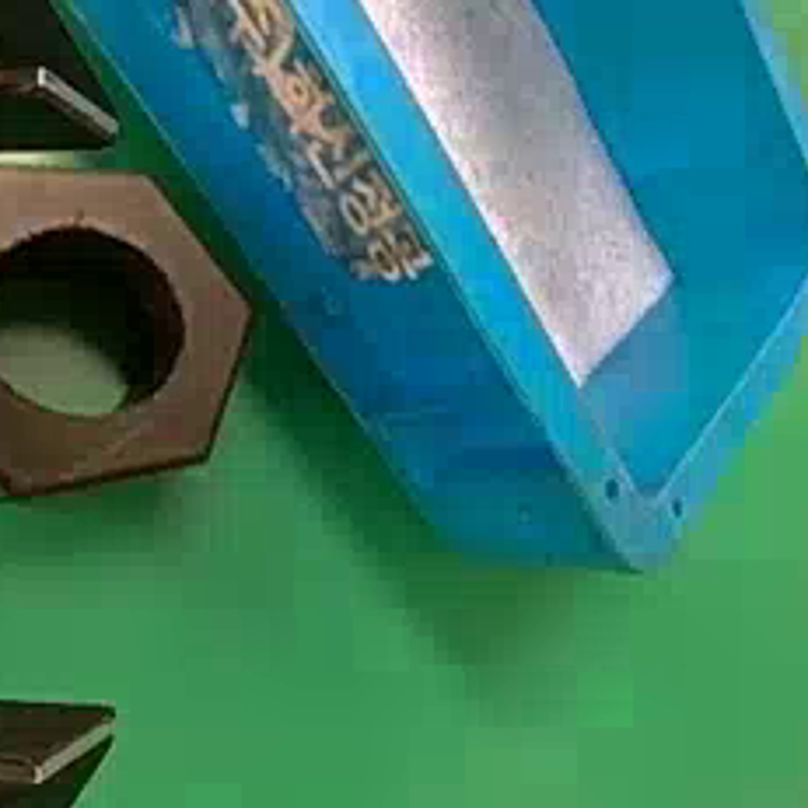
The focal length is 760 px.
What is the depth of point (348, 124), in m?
0.225
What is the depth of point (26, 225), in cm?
19.1
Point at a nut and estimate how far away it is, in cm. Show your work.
Position in the image: (85, 225)
Opposite edges: (44, 494), (61, 172)
Apparent size = sqrt((61 - 44)**2 + (494 - 172)**2) = 322 px
True size ~ 8.4 cm
Distance = focal length * true size / apparent size = 760 * 8.4 / 322 = 19.8 cm
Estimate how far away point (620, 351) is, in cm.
38.0
